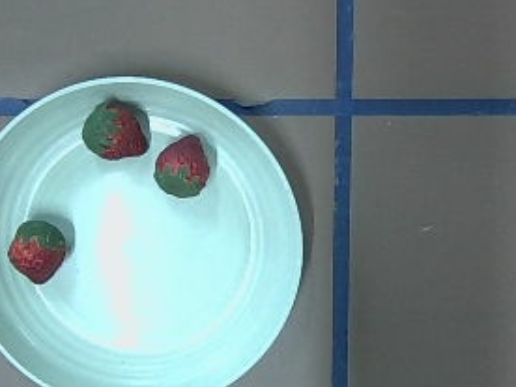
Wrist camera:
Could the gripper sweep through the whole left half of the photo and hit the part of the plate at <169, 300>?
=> yes
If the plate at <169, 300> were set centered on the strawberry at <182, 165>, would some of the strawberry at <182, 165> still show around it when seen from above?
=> no
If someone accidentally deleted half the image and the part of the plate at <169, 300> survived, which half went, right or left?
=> right
